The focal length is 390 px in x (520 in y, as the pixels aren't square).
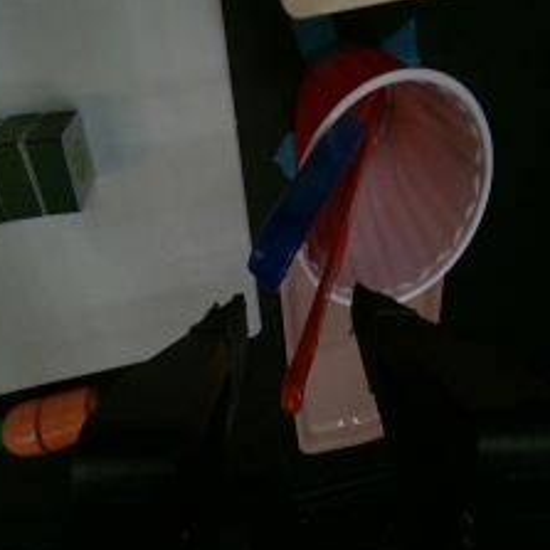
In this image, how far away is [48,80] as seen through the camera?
0.24 meters

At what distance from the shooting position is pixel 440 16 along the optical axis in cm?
25.9

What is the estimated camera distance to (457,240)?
0.20m

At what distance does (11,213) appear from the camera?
235 millimetres

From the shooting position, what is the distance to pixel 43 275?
11.91 inches

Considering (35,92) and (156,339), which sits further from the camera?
(156,339)

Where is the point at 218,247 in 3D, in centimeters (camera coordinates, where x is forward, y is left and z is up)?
(31.4, 4.6, 1.6)

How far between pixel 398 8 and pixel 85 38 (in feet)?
0.66

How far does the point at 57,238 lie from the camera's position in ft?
0.95

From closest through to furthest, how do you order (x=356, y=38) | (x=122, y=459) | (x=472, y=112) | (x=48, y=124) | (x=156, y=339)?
(x=122, y=459) → (x=472, y=112) → (x=48, y=124) → (x=356, y=38) → (x=156, y=339)

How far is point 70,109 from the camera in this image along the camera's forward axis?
0.25 meters

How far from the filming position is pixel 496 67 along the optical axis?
282 millimetres

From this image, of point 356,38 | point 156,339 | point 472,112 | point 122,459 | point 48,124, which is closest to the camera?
point 122,459

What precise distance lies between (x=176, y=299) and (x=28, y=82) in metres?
0.16

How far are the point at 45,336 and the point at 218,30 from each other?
9.39 inches

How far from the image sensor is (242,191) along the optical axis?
295 mm

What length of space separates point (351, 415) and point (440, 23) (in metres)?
0.32

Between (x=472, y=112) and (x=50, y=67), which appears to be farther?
(x=50, y=67)

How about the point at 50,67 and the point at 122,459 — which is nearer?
the point at 122,459

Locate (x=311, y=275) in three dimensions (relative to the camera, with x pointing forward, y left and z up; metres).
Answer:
(0.205, -0.020, 0.000)

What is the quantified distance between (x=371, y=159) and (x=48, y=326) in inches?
11.08

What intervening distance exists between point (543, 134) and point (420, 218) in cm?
17.0

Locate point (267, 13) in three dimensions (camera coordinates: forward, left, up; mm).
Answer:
(243, 5, 125)
